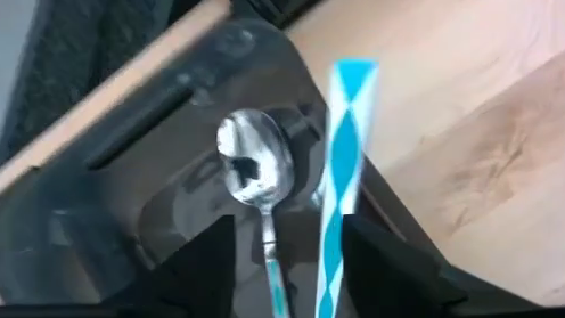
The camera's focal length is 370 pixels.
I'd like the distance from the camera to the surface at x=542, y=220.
18.0 cm
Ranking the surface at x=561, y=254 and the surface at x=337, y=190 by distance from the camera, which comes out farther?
the surface at x=561, y=254
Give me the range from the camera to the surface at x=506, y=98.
18.8 cm
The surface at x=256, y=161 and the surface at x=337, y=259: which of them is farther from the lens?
the surface at x=256, y=161
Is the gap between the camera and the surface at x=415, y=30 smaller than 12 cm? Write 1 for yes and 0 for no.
0
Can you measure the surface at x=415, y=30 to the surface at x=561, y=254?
12.8 cm
